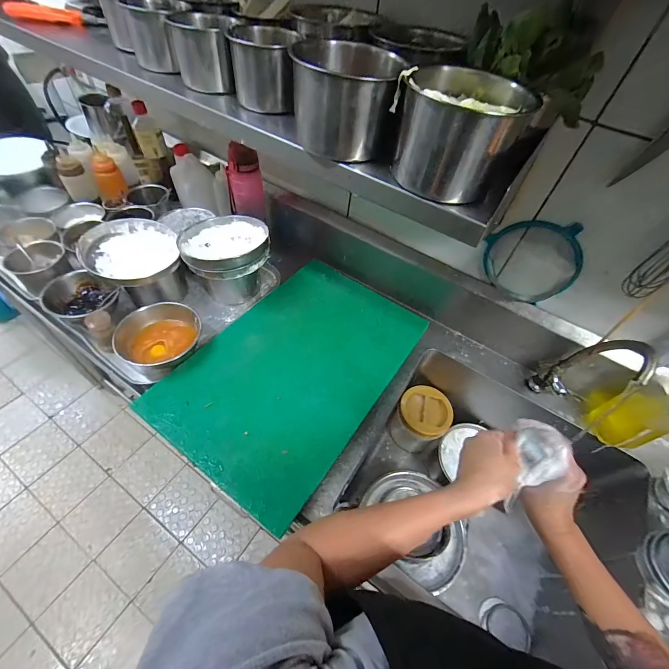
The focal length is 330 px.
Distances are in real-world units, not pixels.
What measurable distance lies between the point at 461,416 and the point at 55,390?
170.9cm

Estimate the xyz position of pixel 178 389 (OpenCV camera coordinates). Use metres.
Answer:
(-0.313, 0.110, 0.666)

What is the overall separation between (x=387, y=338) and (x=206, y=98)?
0.593 m

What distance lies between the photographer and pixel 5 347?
1.584 meters

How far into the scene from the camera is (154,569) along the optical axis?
1139mm

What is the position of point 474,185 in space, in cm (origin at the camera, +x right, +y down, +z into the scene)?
(18.0, -19.1, 42.6)

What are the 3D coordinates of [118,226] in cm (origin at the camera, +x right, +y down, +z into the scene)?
(-51.4, -25.7, 79.0)

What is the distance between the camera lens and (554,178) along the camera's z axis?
58.2 centimetres

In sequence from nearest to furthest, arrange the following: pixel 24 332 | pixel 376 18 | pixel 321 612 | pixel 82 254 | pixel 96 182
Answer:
pixel 321 612 → pixel 376 18 → pixel 82 254 → pixel 96 182 → pixel 24 332

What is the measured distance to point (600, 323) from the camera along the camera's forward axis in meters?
0.658

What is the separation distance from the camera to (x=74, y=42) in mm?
749

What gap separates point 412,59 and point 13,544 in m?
1.804

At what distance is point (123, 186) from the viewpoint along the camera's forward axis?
3.108ft

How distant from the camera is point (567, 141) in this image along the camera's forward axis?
52.9cm

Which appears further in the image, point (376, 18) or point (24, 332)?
point (24, 332)

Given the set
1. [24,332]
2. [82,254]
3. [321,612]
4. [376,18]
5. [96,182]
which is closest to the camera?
[321,612]

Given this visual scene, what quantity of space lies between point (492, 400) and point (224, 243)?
0.779m

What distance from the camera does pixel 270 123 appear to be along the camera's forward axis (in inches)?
22.20

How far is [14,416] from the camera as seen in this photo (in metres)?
1.407

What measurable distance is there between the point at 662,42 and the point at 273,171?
75.0 centimetres

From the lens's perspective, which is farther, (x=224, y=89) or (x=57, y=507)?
(x=57, y=507)

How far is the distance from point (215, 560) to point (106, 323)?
97.1 cm
